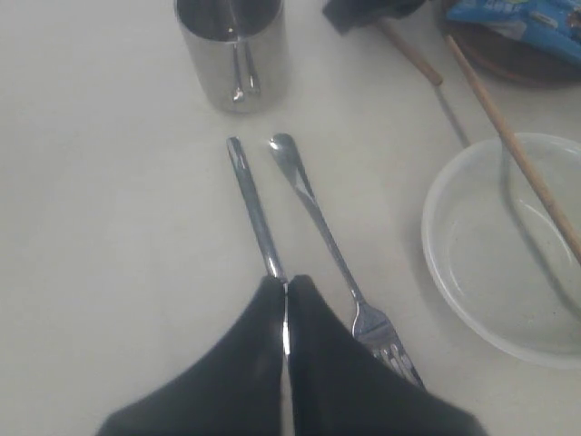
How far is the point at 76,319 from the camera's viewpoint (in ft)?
0.941

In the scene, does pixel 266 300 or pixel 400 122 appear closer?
pixel 266 300

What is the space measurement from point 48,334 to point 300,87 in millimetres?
246

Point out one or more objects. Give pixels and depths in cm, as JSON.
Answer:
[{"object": "knife", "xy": [254, 210], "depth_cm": 30.6}]

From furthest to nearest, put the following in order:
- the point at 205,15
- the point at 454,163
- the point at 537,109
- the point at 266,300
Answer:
1. the point at 537,109
2. the point at 205,15
3. the point at 454,163
4. the point at 266,300

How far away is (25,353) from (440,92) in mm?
340

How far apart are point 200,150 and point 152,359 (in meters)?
0.148

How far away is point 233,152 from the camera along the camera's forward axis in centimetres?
32.8

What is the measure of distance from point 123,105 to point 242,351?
317 millimetres

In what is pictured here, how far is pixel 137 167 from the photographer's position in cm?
33.0

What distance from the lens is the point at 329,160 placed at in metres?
0.327

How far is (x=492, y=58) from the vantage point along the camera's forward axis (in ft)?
1.144

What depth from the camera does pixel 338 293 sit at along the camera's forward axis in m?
0.286

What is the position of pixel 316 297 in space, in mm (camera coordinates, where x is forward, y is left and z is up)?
(104, -6, -23)

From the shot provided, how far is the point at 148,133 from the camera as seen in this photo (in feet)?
1.121

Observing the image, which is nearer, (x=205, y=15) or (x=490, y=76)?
(x=205, y=15)

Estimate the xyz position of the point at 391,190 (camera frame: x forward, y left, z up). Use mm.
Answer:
(316, -73, 5)

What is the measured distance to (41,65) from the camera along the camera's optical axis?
371 mm
